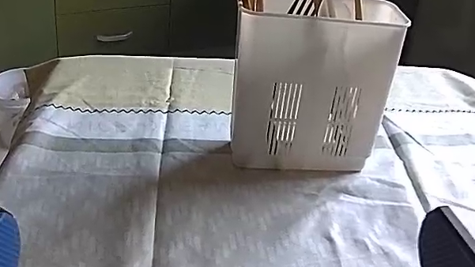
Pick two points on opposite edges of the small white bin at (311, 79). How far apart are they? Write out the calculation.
Real size: about 13.8 cm
Opposite edges: (234, 76), (389, 89)
Apparent size = sqrt((389 - 234)^2 + (89 - 76)^2) = 156 px
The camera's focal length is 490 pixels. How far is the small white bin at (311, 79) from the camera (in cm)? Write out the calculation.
Distance = focal length * real size / apparent size = 490 * 13.8 / 156 = 43.3 cm
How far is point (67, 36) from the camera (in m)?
1.871
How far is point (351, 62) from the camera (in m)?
0.398
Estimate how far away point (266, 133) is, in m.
0.438
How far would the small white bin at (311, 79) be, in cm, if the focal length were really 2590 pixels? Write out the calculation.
Distance = focal length * real size / apparent size = 2590 * 13.8 / 156 = 229.1 cm
